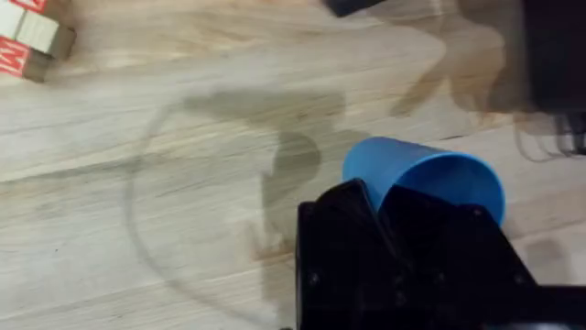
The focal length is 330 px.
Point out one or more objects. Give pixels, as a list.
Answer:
- cup (430, 170)

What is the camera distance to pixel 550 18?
12.42 inches

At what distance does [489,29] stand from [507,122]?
0.355ft

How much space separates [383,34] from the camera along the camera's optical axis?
368 millimetres

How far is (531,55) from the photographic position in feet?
1.143

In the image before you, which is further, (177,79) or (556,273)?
(556,273)

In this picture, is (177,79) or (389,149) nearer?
(389,149)

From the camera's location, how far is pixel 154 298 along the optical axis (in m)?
0.360

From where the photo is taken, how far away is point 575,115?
1.247 ft

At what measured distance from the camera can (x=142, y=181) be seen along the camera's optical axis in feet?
1.152

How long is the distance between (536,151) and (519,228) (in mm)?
94

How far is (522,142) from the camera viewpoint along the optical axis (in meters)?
0.394

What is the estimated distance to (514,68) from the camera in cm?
38.7

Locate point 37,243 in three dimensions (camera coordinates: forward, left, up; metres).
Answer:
(0.344, 0.261, -0.077)

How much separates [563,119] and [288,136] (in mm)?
330

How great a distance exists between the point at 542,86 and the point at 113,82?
438 mm

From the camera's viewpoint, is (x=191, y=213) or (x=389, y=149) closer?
(x=389, y=149)

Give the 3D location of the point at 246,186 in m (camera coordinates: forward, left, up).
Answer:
(0.363, 0.048, -0.020)
